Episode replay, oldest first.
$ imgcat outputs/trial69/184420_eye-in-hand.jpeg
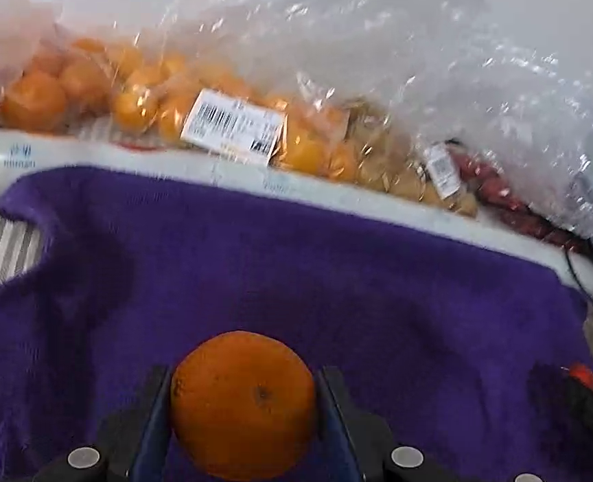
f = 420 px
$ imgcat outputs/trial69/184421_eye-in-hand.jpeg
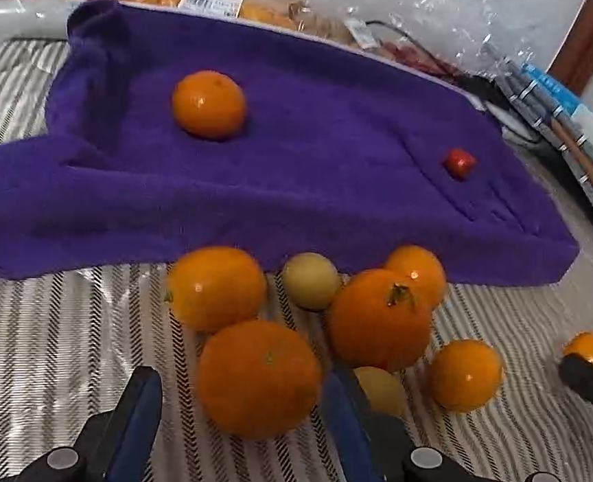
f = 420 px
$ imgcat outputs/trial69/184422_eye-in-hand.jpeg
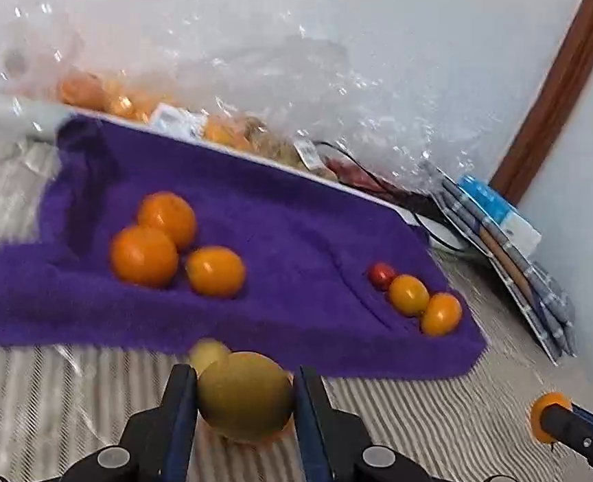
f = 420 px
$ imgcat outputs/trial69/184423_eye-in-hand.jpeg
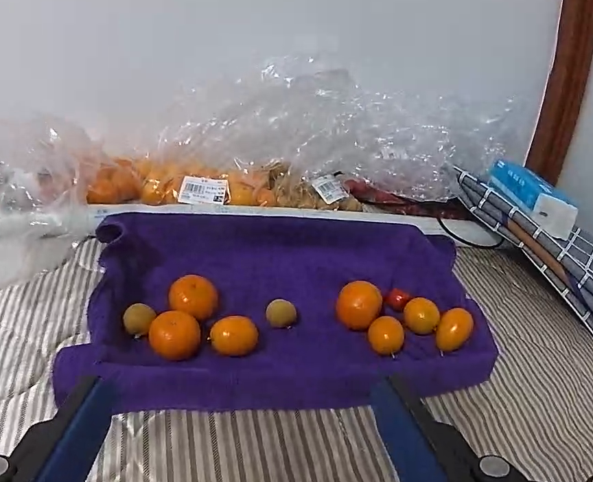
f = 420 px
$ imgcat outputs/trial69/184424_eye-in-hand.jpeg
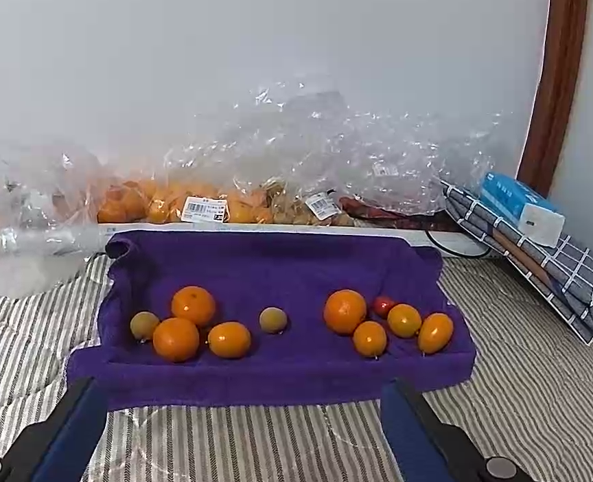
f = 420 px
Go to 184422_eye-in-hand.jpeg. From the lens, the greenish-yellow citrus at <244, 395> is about 4.2 inches away.
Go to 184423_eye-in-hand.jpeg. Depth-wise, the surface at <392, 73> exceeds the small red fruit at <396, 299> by 7.9 inches.
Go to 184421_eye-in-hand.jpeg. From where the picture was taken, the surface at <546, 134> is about 16.8 inches away.
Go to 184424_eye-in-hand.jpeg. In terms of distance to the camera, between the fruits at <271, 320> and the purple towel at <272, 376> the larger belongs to the fruits.
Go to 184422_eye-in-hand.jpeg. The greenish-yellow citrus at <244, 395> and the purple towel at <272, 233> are 10.4 inches apart.
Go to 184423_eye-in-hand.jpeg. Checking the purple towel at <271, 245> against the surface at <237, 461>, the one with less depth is the surface at <237, 461>.
